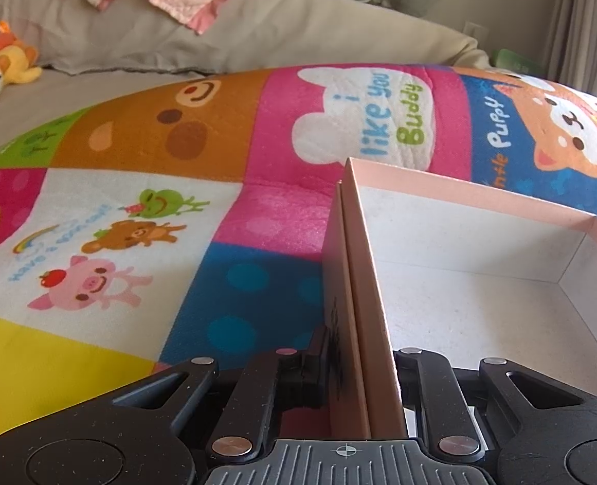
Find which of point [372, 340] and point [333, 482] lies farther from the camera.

point [372, 340]

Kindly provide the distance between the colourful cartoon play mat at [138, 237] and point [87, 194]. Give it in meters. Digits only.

0.110

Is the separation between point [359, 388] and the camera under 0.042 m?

Nope.

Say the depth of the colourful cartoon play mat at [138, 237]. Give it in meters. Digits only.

0.240

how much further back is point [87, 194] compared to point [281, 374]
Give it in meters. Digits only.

0.208

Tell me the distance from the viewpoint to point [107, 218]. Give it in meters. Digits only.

0.281

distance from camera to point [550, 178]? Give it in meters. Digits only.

0.318

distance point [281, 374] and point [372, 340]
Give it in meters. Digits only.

0.026

